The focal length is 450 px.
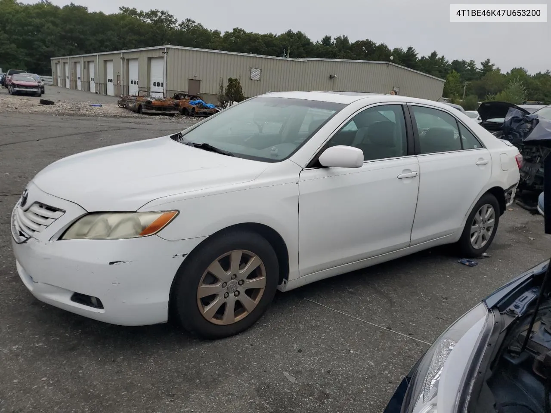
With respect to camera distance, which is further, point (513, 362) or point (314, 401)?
point (314, 401)

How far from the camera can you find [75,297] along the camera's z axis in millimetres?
2574

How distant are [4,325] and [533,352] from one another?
293 cm

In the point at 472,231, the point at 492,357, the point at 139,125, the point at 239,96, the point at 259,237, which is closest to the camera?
the point at 492,357

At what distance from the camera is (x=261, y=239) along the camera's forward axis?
2.92 metres

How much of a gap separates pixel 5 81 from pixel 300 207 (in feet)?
152

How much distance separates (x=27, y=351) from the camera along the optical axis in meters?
2.65

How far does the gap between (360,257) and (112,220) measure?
1938mm

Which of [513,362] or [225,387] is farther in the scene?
[225,387]

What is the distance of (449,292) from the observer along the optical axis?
13.0ft

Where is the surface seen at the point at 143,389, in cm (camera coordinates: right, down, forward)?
(-70, 98, 243)

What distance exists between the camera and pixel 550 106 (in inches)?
377

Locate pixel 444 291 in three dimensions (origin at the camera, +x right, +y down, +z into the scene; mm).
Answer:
(1473, 745, 3963)

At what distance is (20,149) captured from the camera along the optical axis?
9.13 meters

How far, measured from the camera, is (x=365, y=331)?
3184 millimetres

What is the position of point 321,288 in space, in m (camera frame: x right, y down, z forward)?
(0.39, 0.69, 3.80)

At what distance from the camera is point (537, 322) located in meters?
1.67

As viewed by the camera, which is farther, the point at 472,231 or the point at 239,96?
the point at 239,96

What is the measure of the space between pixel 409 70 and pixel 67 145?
41030mm

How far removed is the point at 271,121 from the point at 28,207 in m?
1.87

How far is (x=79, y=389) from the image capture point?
2.39m

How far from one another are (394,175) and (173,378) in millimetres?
2224

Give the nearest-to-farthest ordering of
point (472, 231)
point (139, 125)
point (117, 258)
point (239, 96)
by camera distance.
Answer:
point (117, 258) < point (472, 231) < point (139, 125) < point (239, 96)
